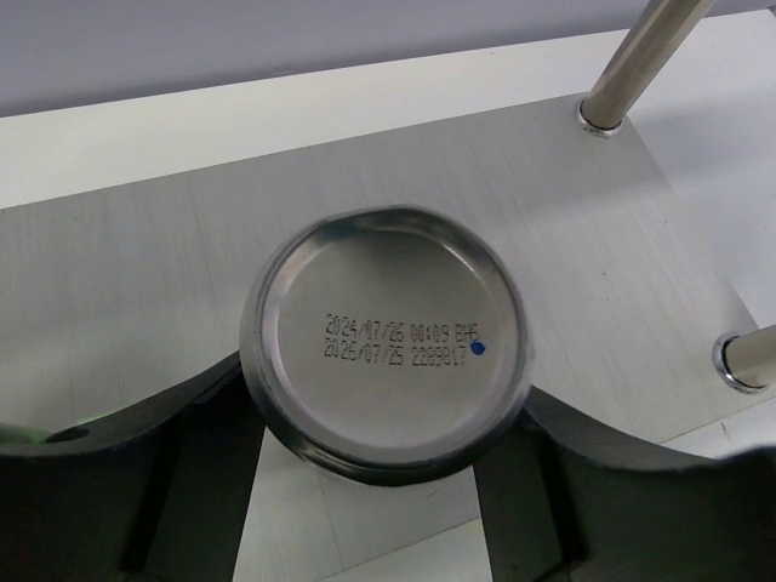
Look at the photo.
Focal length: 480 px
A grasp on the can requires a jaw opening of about 50 mm.
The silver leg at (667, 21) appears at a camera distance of 217 mm.
